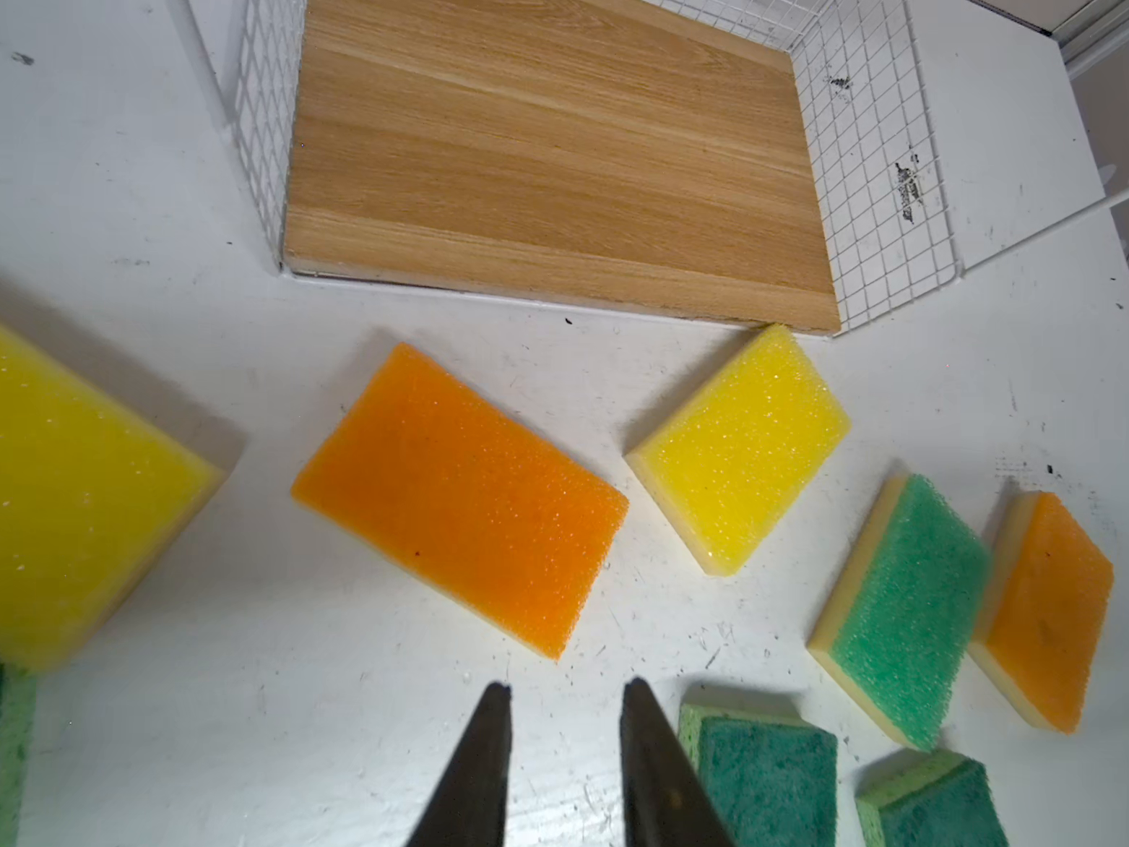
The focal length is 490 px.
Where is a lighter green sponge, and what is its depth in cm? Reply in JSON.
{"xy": [893, 630], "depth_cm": 24.5}
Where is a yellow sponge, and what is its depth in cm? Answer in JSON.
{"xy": [734, 456], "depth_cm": 23.5}
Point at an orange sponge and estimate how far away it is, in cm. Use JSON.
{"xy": [430, 474], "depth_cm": 18.9}
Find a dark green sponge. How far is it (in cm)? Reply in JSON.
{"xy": [763, 760], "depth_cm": 20.6}
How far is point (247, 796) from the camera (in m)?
0.165
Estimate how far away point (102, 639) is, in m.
0.161
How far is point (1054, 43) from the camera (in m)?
0.507
